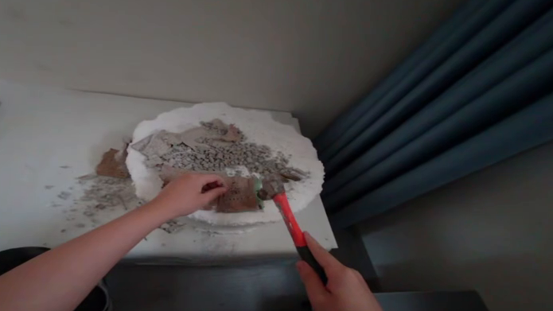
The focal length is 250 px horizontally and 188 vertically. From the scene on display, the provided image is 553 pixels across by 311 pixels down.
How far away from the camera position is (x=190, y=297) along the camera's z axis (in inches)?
26.39

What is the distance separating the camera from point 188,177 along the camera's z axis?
35.3 cm

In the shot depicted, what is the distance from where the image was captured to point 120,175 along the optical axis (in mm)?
517

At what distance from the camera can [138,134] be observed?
20.07 inches

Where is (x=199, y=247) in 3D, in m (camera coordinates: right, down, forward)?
(-0.156, 0.248, 0.465)

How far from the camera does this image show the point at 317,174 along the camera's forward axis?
591mm

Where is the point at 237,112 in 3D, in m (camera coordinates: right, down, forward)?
(-0.107, -0.152, 0.687)

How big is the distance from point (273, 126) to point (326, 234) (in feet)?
1.24

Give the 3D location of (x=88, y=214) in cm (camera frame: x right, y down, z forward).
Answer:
(-38.0, 15.4, 43.4)

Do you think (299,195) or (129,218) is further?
(299,195)

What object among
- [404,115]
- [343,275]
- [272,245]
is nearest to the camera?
[343,275]

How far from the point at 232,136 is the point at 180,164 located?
0.15 metres

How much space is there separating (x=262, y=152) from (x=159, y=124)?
0.25m

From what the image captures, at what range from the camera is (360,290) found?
0.27 m

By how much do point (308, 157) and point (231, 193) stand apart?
0.25 meters

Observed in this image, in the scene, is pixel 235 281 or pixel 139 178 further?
pixel 235 281

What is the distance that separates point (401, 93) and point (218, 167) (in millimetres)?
510

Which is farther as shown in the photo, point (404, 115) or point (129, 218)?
point (404, 115)

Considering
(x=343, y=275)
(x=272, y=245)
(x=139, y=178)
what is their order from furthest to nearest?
1. (x=272, y=245)
2. (x=139, y=178)
3. (x=343, y=275)

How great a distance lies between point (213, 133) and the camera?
1.856ft

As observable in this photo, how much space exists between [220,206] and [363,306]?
278mm

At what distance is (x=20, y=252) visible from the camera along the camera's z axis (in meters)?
0.25

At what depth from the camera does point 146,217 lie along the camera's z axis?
300mm
